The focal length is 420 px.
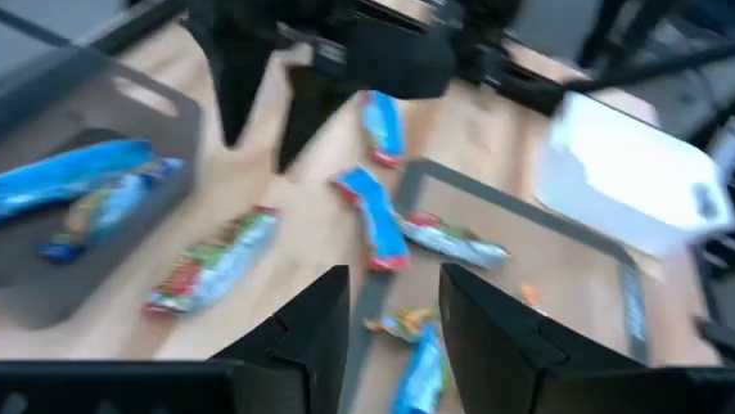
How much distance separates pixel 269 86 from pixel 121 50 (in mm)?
170

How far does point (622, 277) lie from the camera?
47.2 centimetres

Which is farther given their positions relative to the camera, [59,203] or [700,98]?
[700,98]

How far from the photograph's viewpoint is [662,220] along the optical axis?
465 millimetres

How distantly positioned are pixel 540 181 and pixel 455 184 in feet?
0.364

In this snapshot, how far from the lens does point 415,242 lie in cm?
41.8

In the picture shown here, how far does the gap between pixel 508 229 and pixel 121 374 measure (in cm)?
46.8

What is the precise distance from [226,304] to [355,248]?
0.415 ft

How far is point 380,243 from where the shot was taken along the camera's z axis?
37.8cm

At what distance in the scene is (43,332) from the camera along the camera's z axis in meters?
0.280

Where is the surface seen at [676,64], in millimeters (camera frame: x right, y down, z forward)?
(401, -184, 545)

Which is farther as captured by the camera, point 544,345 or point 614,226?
point 614,226

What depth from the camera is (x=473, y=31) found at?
603mm

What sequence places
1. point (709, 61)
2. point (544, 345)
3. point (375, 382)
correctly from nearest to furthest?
point (544, 345) → point (375, 382) → point (709, 61)

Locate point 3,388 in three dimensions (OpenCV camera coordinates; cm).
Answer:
(-3.0, 1.5, 3.4)

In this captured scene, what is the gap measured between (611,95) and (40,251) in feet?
2.701

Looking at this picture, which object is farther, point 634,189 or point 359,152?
point 634,189

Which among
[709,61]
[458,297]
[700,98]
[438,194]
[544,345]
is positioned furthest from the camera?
[700,98]

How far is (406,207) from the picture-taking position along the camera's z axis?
0.445 metres

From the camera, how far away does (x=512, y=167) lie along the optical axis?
0.538 meters

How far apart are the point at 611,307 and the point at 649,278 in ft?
0.281

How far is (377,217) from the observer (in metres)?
0.393

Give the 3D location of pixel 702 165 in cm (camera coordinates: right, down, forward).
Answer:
(42.3, -5.3, 52.8)
